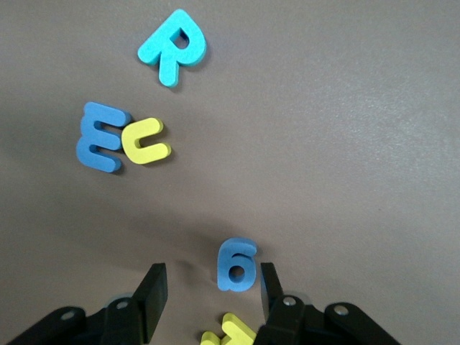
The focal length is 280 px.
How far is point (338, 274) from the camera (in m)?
0.173
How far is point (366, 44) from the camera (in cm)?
14.8
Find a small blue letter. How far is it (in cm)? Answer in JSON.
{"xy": [237, 264], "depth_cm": 16.7}
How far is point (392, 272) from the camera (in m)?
0.172
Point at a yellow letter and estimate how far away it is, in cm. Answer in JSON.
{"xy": [230, 332], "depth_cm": 17.7}
